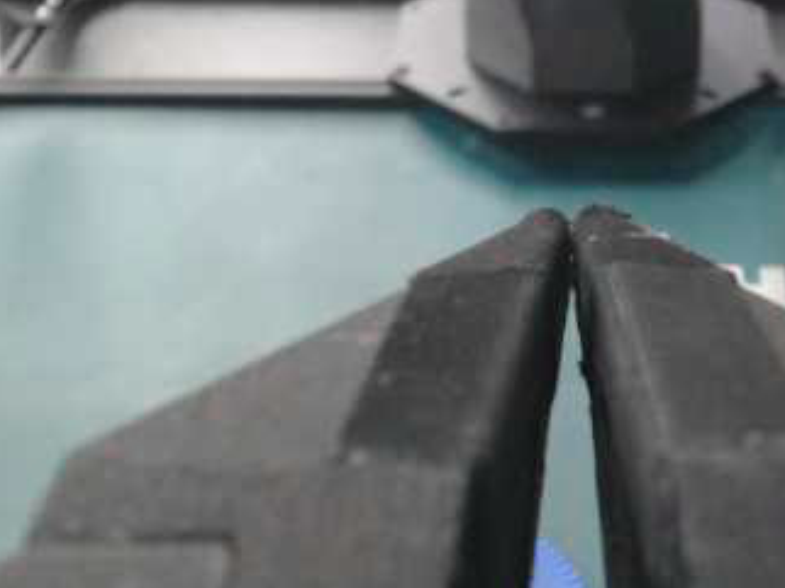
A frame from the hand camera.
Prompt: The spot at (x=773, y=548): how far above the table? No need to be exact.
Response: Roughly 33 cm

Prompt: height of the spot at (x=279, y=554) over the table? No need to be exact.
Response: Roughly 33 cm

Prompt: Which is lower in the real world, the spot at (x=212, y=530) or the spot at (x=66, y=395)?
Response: The spot at (x=66, y=395)

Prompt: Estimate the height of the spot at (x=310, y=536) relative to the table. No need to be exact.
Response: Roughly 33 cm

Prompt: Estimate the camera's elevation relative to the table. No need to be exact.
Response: Roughly 38 cm

